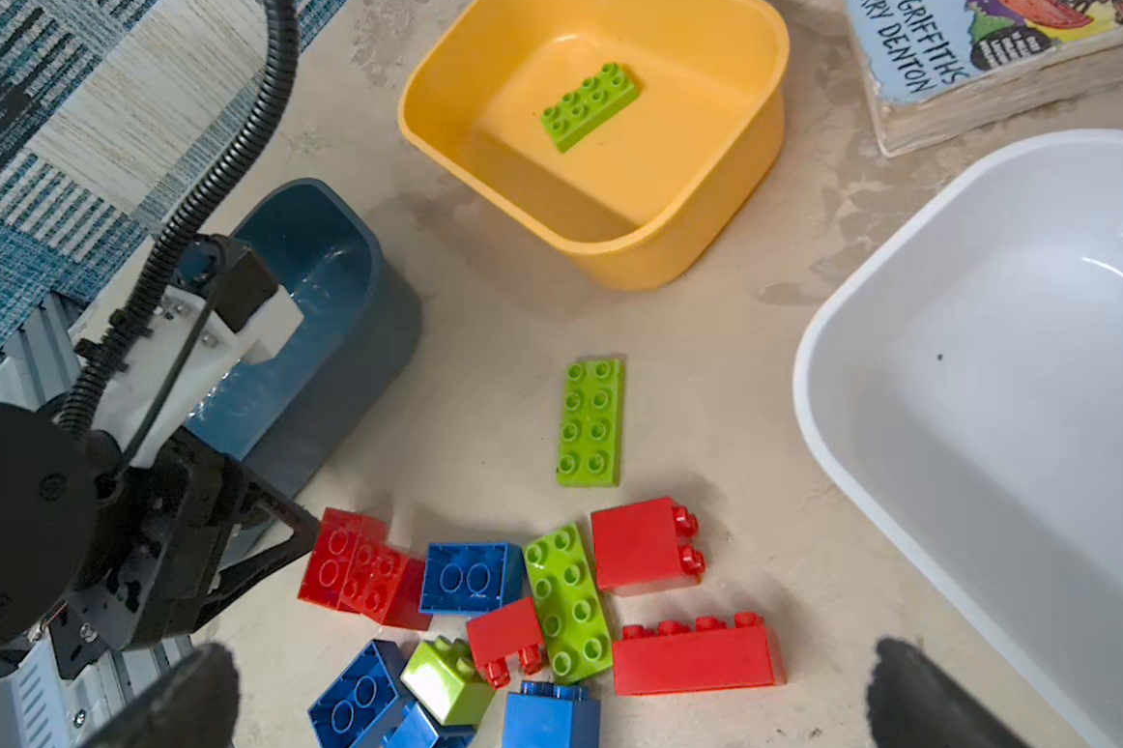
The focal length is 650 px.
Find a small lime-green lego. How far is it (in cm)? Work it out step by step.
Position in the image: (593, 102)
Opposite edges: (549, 135), (629, 74)
Size in pixels = sqrt((629 - 549)^2 + (135 - 74)^2) = 101 px
Real size ≈ 6.6 cm
Depth = focal length * real size / size in pixels = 650 * 6.6 / 101 = 42.5 cm
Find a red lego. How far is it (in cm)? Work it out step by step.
Position in the image: (709, 658)
Opposite edges: (614, 660), (776, 647)
Size in pixels = sqrt((776 - 614)^2 + (660 - 647)^2) = 163 px
Real size ≈ 6.7 cm
Depth = focal length * real size / size in pixels = 650 * 6.7 / 163 = 26.7 cm
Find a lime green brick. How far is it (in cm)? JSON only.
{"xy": [574, 626], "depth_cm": 30.7}
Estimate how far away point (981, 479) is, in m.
0.27
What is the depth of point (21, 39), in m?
0.60
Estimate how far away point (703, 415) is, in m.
0.34
